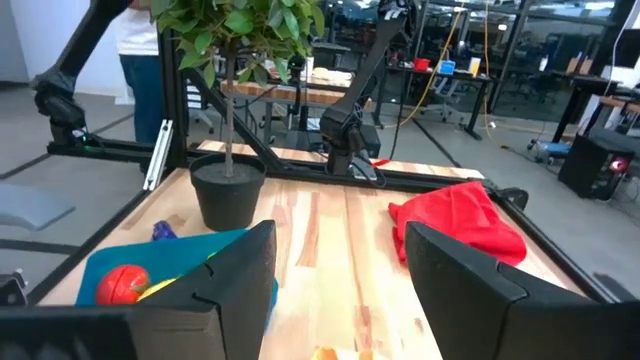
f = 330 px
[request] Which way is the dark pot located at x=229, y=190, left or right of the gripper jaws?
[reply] The dark pot located at x=229, y=190? left.
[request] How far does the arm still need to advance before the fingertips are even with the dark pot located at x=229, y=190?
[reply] About 343 mm.
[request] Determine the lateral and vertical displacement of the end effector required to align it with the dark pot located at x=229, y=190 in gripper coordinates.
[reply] Go 139 mm left and 128 mm down.
